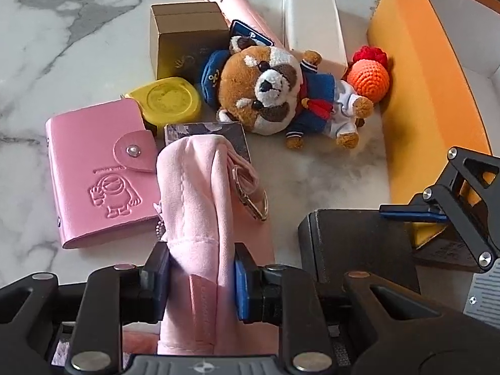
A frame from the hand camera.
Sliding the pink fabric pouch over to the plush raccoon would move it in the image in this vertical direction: up.
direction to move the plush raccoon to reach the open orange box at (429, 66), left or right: right
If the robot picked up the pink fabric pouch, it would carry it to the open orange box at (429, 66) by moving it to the right in the frame.
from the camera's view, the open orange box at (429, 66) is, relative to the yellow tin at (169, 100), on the right.
